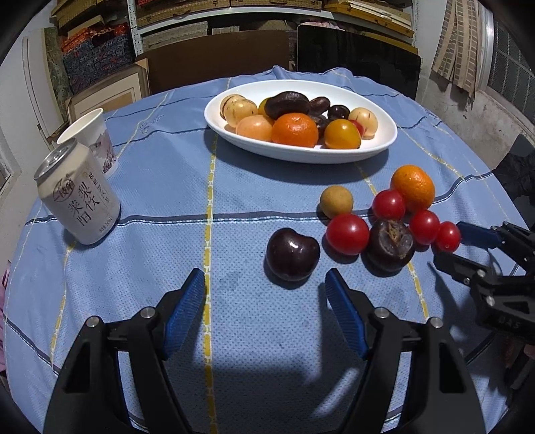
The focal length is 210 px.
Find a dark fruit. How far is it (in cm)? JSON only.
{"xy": [292, 255], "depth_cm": 11.7}
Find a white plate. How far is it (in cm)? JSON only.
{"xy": [257, 91], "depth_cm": 30.2}
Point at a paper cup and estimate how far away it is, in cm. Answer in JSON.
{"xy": [99, 141], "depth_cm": 17.2}
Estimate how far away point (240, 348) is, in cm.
10.6
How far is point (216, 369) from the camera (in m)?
0.097
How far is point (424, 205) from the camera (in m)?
0.141
